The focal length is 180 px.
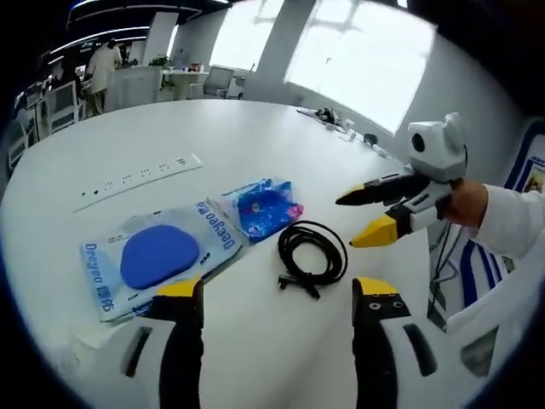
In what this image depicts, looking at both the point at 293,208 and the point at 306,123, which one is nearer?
the point at 293,208

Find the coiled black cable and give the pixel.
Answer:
(312, 253)

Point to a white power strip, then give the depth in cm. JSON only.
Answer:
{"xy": [140, 178], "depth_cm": 26.1}

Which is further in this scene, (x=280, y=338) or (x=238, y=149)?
(x=238, y=149)

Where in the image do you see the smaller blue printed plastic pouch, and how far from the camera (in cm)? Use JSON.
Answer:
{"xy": [264, 207], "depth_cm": 29.8}

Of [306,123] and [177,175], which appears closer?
[177,175]

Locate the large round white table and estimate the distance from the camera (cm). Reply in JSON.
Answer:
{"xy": [255, 128], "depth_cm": 61.6}

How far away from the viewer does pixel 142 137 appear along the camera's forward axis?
0.358 m

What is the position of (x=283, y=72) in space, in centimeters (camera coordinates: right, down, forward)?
(8.6, -194.9, 218.1)

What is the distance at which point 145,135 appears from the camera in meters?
0.371

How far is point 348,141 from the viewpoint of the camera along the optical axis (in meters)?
1.013

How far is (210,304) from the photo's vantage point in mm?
167

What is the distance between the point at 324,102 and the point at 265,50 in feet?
4.748

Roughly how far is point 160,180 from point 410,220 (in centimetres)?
38.0

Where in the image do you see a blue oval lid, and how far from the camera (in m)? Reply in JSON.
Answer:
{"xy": [157, 256], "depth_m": 0.170}

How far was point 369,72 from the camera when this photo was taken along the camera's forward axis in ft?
5.056

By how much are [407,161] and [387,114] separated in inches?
23.64

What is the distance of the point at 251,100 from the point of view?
8.871ft

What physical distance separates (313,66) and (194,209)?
2.612m

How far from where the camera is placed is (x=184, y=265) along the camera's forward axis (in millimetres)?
179

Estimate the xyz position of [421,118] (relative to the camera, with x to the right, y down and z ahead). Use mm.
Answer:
(1598, -938, 1360)

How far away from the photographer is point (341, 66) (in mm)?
1722
